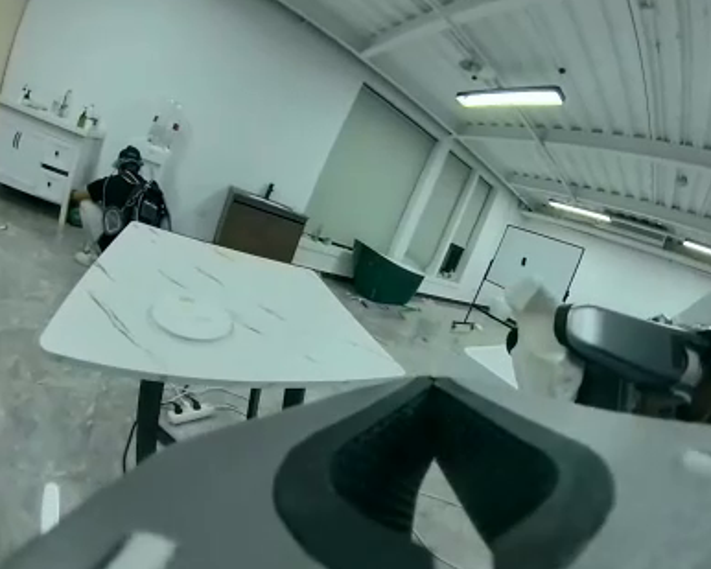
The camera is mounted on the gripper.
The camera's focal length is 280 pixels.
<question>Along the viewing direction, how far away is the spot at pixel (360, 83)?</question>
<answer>9.7 ft</answer>
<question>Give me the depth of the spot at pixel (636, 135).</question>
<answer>5.2 ft</answer>
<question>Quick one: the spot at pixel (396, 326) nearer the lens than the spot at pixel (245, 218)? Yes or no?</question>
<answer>No</answer>
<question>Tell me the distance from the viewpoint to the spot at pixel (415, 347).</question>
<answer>9.6 ft</answer>
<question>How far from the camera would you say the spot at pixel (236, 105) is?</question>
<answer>8.4 ft</answer>
